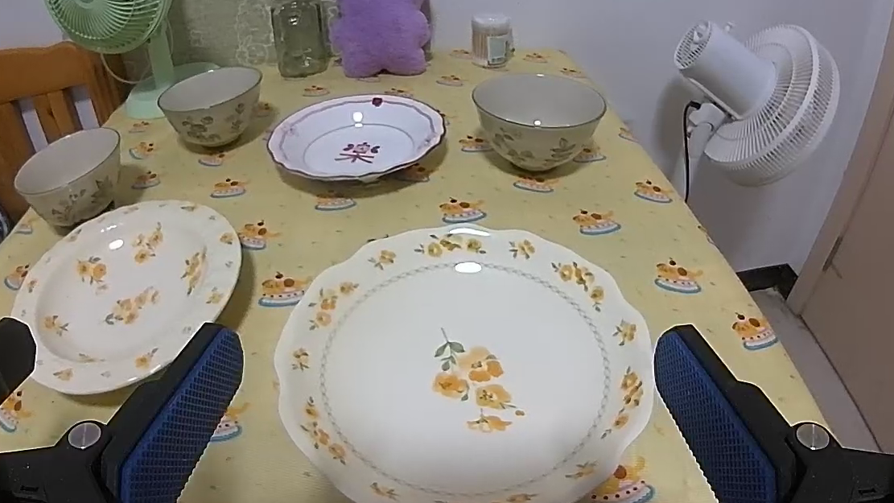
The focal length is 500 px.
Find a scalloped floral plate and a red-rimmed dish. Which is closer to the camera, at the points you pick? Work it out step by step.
Scalloped floral plate: at (464, 366), depth ~ 28.8 cm
Red-rimmed dish: at (357, 139), depth ~ 52.4 cm
Comparison: 28.8 < 52.4
Closer: scalloped floral plate
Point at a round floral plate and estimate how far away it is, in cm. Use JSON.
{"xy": [128, 294], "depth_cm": 33.0}
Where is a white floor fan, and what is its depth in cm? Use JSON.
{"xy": [762, 103], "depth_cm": 65.1}
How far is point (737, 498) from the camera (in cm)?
6.4
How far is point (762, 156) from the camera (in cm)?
62.5
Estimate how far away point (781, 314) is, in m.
1.17
